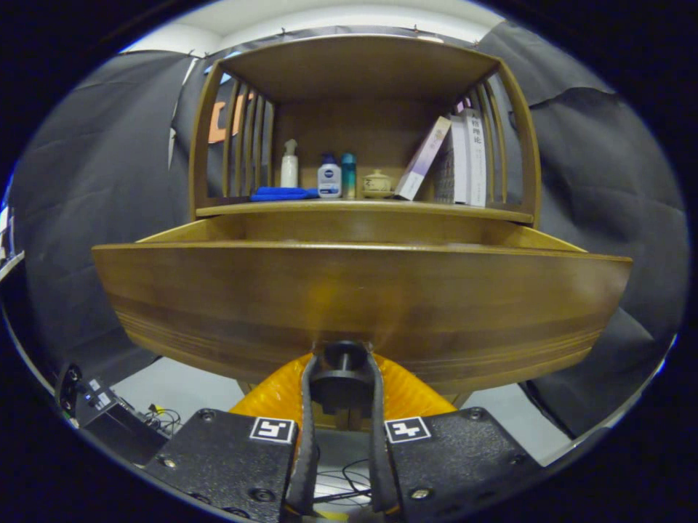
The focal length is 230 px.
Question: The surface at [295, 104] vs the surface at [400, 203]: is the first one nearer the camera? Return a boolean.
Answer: False

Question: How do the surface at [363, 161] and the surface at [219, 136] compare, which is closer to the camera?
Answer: The surface at [363, 161].

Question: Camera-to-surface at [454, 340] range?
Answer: 0.143m.

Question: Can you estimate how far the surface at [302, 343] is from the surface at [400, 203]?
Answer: 0.230m.

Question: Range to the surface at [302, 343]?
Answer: 0.153m.

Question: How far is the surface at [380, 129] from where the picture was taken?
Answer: 0.552m.

